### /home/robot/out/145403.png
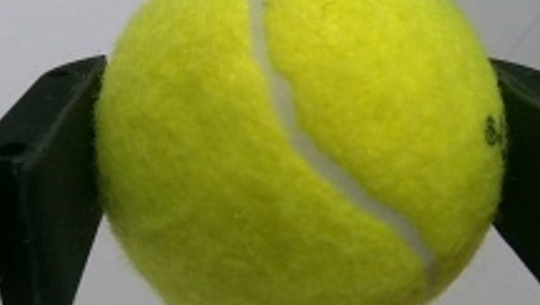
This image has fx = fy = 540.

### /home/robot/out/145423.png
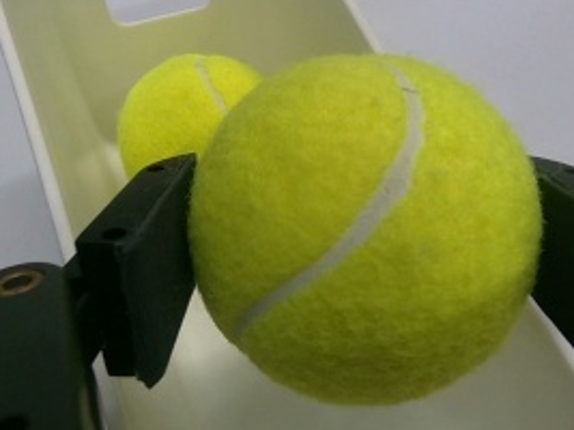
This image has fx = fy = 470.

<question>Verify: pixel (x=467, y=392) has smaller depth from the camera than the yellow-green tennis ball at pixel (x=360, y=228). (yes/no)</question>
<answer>no</answer>
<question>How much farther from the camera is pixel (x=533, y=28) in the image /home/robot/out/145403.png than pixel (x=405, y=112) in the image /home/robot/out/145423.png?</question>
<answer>344 mm</answer>
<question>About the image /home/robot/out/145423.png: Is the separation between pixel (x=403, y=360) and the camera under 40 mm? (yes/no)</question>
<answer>no</answer>
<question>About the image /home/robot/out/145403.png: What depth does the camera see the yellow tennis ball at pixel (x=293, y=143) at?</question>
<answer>approximately 73 mm</answer>
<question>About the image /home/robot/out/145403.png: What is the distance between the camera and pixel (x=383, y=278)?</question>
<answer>approximately 78 mm</answer>
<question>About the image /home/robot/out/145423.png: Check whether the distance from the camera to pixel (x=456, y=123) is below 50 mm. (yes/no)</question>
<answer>no</answer>
